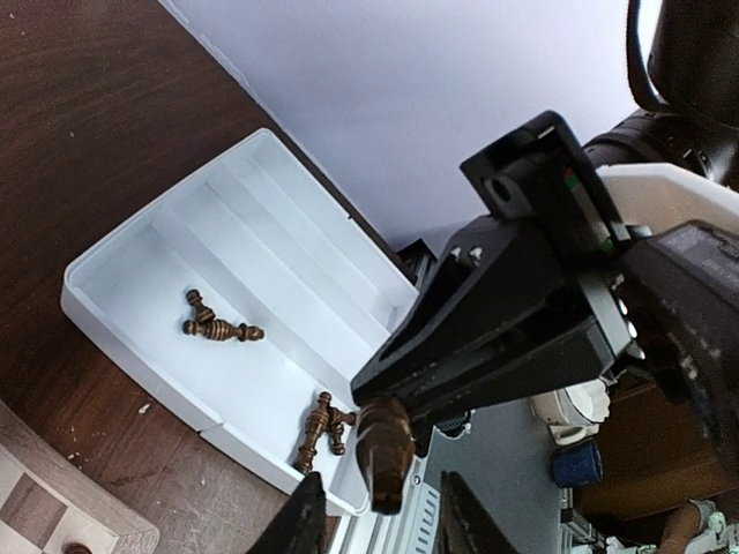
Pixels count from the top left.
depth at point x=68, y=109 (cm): 24.1
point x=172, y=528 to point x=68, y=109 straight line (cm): 34.5
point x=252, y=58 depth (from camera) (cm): 47.2
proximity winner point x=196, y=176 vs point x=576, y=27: point x=196, y=176
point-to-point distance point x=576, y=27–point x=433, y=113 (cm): 22.3
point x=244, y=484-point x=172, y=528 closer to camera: point x=172, y=528
